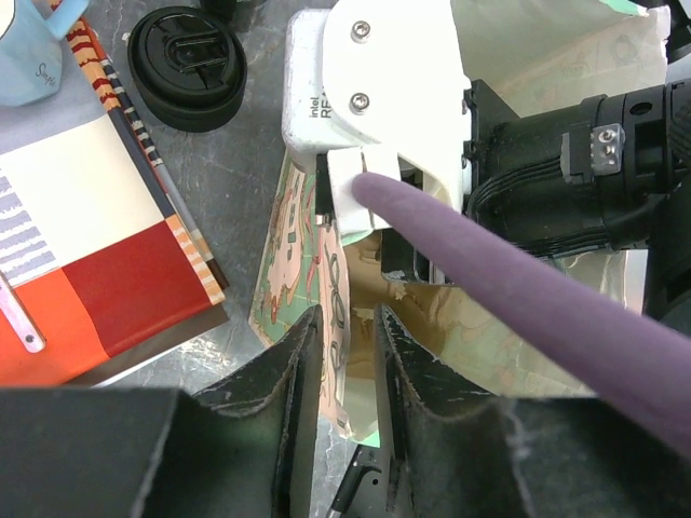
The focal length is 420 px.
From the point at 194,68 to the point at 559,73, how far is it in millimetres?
257

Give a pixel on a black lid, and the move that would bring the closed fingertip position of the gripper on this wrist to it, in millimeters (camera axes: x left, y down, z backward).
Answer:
(189,65), offset (123, -169, -174)

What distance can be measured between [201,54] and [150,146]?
0.294 feet

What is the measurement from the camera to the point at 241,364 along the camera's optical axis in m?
0.39

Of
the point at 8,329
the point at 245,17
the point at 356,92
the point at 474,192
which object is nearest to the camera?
the point at 356,92

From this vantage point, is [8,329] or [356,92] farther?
[8,329]

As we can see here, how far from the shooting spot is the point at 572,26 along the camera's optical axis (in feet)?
0.69

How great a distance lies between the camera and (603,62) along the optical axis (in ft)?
0.68

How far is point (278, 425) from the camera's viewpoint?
7.2 centimetres

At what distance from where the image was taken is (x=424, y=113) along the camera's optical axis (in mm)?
111

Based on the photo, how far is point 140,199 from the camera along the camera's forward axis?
14.06 inches

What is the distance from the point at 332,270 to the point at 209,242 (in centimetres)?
25.2

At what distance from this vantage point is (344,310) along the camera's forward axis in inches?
5.90

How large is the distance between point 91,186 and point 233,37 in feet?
0.56

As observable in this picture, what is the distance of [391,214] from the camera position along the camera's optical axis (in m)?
0.08

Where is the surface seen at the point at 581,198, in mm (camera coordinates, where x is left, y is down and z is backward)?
(-80, -22, -147)

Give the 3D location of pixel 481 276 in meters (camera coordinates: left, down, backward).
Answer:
(-0.019, 0.002, -0.061)

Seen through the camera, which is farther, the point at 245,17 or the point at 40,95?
the point at 245,17
